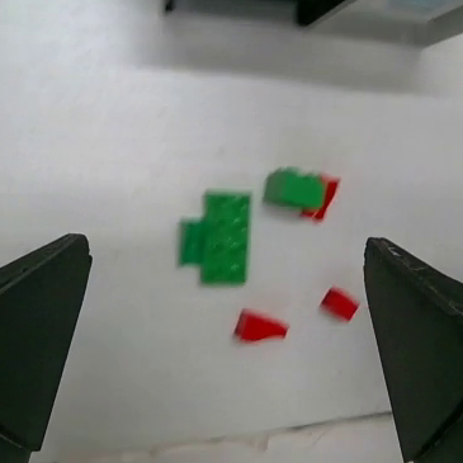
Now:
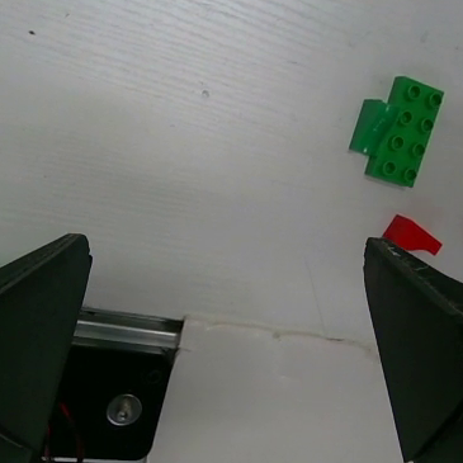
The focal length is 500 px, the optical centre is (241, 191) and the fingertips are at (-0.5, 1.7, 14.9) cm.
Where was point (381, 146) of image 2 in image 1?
[205, 255]
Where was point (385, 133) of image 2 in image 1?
[205, 243]
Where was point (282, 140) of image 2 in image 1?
[117, 270]
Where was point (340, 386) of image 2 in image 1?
out of view
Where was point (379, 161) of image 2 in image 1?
[207, 268]
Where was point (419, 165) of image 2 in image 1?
[246, 262]
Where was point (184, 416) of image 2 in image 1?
out of view
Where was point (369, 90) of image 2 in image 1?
[182, 209]
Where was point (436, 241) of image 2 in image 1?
[285, 324]
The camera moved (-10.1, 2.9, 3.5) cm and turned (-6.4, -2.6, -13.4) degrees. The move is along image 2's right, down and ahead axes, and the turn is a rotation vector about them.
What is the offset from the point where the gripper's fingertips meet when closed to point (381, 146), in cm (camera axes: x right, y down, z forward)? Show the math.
Same point in image 1: (205, 255)
Lens distortion: small
With the camera's turn undone = (205, 255) rotated by (6.4, 2.6, 13.4) degrees = (221, 192)
Disparity in x = 221 - 381 = -160 px
Pixels from centre = 221 - 241 = -20 px
Depth = (focal length * move right - pixels from centre * move ahead) / disparity = (500 * (-10.1) - (-20) * 3.5) / (-160) = (-5050 - (-70)) / (-160) = -4980 / (-160) = 31.1 cm
Right of the camera = (x - centre x) * depth / focal length = (381 - 241) * 31.1 / 500 = 8.7 cm
Down from the camera = (y - centre y) * depth / focal length = (146 - 191) * 31.1 / 500 = -2.8 cm
Offset = (right, down, depth) - fingertips = (8.7, -2.8, 31.1) - (-0.5, 1.7, 14.9) = (9.2, -4.5, 16.2) cm
Between the fingers? no
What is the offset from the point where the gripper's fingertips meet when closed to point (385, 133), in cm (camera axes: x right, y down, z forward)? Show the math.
Same point in image 1: (205, 243)
Lens distortion: small
With the camera's turn undone = (205, 243) rotated by (6.4, 2.6, 13.4) degrees = (223, 180)
Disparity in x = 223 - 385 = -162 px
Pixels from centre = 223 - 241 = -18 px
Depth = (focal length * move right - pixels from centre * move ahead) / disparity = (500 * (-10.1) - (-18) * 3.5) / (-162) = (-5050 - (-63)) / (-162) = -4987 / (-162) = 30.8 cm
Right of the camera = (x - centre x) * depth / focal length = (385 - 241) * 30.8 / 500 = 8.9 cm
Down from the camera = (y - centre y) * depth / focal length = (133 - 191) * 30.8 / 500 = -3.6 cm
Offset = (right, down, depth) - fingertips = (8.9, -3.6, 30.8) - (-0.5, 1.7, 14.9) = (9.4, -5.3, 15.9) cm
Between the fingers? no
